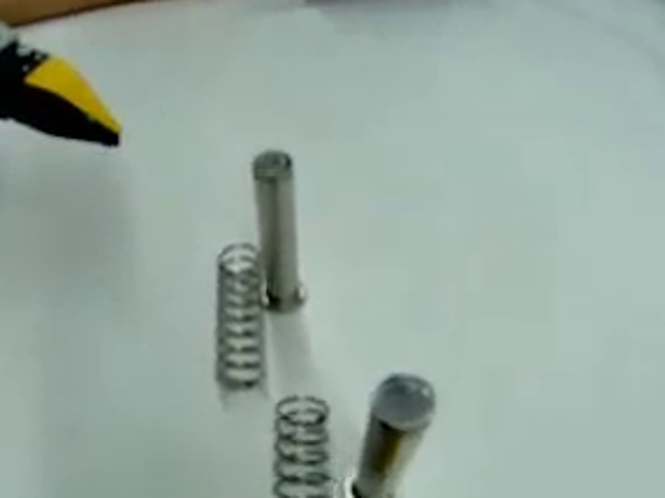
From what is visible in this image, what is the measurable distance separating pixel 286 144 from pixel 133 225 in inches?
3.43

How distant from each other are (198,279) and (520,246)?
131 millimetres

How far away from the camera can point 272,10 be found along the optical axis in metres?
0.41

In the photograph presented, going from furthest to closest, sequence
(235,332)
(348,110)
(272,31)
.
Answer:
(272,31)
(348,110)
(235,332)

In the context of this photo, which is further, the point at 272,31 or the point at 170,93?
the point at 272,31

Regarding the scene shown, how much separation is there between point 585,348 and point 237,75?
0.854 ft

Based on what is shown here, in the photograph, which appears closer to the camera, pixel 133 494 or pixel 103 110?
pixel 133 494

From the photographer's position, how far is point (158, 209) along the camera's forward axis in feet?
0.68

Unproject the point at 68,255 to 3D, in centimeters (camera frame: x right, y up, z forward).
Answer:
(-11.1, 0.0, 18.5)

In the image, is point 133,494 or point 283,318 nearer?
point 133,494

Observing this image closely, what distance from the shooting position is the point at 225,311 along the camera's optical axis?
0.529 ft

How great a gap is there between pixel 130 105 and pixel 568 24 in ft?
1.49

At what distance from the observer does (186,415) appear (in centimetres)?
13.7

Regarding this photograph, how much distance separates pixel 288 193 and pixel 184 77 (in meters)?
0.21

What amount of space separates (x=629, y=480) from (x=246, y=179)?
0.646 ft

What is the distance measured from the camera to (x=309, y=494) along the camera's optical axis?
12.0cm

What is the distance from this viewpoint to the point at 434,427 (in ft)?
0.45

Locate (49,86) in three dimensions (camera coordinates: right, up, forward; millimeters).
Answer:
(-105, 65, 156)

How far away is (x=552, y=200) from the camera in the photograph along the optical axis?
218 mm

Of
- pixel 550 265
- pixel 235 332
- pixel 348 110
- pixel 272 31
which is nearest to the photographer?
pixel 235 332

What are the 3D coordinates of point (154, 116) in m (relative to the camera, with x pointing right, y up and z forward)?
(-0.103, 0.080, 0.267)

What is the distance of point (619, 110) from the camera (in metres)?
0.30

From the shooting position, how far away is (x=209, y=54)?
0.33 m
